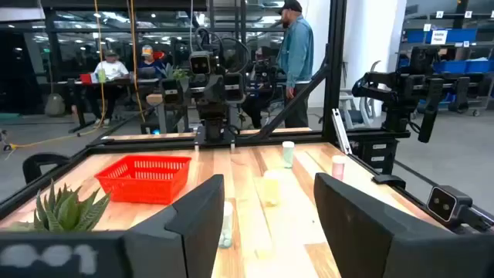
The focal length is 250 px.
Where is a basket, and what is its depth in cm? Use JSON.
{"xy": [158, 184], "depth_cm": 44.4}
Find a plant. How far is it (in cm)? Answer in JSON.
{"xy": [64, 215], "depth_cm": 26.9}
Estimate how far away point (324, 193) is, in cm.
9.3
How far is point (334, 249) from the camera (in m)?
0.09
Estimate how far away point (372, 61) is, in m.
3.14
